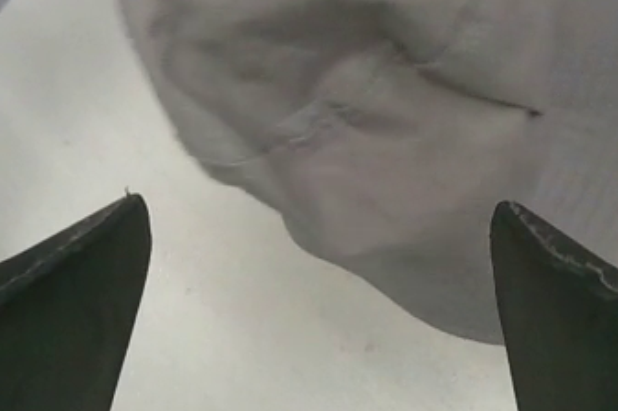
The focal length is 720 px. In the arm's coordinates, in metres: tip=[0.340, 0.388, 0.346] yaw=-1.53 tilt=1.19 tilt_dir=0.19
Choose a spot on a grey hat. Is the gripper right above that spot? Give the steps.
Grey hat: at (404, 26)
Spot straight below the gripper: (454, 270)
Gap right in the picture ≈ 0.005 m, ignoring height (the point only appears left of the landing spot because of the viewpoint)
Gap up in the picture ≈ 0.063 m
Picture right, in the arm's axes = (cos(yaw), sin(yaw)) = (cos(-1.53), sin(-1.53)) = (0.041, -0.999)
Picture up, in the arm's axes = (-sin(yaw), cos(yaw)) = (0.999, 0.041)
Move = gap right · picture right + gap up · picture up = 0.005 · (0.041, -0.999) + 0.063 · (0.999, 0.041) = (0.063, -0.002) m
Goal = tip + move = (0.340, 0.388) + (0.063, -0.002) = (0.403, 0.386) m
Distance to move = √(0.063² + (-0.002)²) = 0.063 m
Lined up (within 0.02 m)? 0.063 ≥ 0.02, so no
